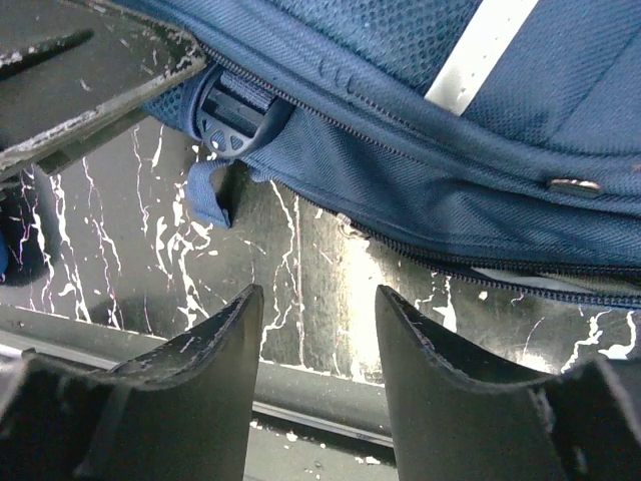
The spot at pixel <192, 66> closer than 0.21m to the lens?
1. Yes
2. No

1

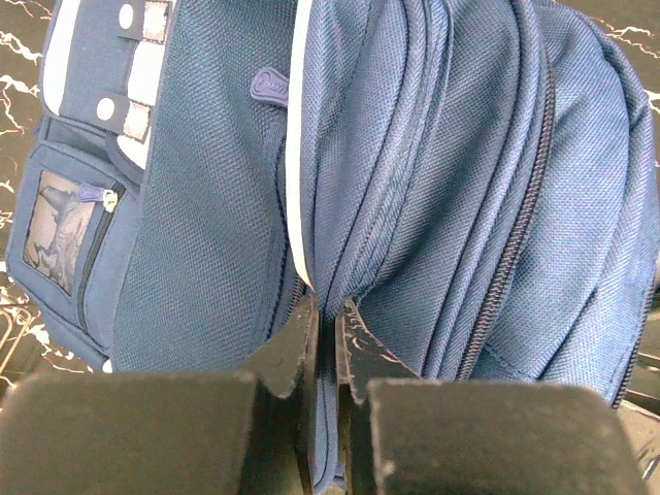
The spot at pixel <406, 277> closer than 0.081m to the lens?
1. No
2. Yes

1

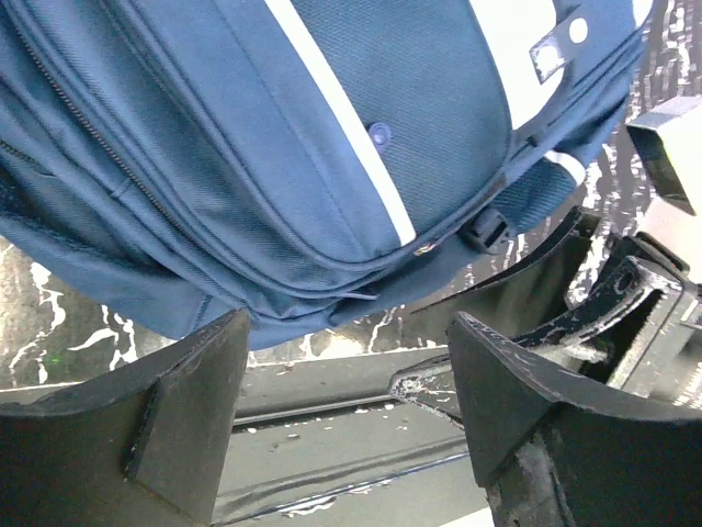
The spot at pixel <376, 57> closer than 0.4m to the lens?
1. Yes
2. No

1

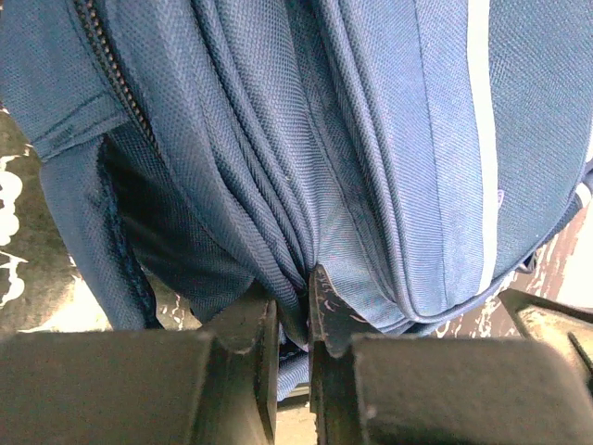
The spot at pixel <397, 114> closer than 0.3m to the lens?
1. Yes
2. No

1

